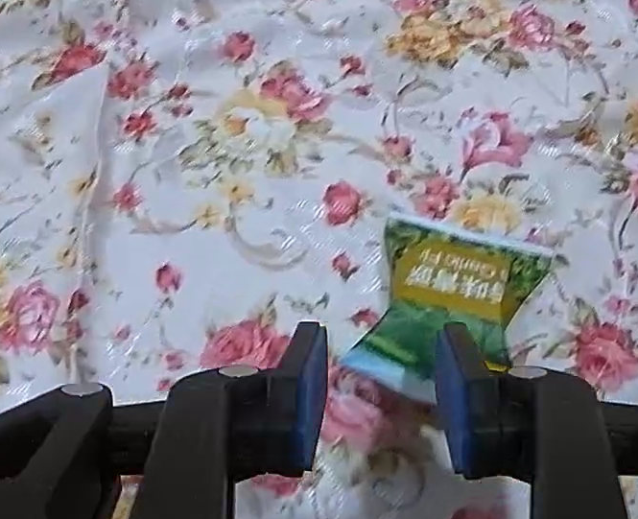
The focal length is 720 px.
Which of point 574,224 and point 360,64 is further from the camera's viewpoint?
point 360,64

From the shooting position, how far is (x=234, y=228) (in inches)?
9.23

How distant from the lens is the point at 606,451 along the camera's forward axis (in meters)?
0.080

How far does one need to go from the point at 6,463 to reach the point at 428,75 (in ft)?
0.720

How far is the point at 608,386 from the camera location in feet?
0.677

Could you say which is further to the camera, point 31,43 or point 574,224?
point 31,43

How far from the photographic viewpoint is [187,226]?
23.4 cm

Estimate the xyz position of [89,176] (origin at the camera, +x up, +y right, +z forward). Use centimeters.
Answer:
(2.8, -8.1, 24.4)

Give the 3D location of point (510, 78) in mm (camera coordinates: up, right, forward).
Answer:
(69, 74, 263)

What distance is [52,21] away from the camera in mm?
271

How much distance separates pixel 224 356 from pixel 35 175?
0.099 metres

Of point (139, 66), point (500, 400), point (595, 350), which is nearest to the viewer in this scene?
point (500, 400)

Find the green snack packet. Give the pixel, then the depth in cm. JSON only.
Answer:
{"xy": [452, 304], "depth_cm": 19.4}

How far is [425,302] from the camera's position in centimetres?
19.5

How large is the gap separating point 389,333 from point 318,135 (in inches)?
3.47

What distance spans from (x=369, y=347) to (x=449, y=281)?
2.9cm

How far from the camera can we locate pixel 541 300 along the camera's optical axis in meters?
0.220

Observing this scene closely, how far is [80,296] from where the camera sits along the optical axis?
22.2 cm
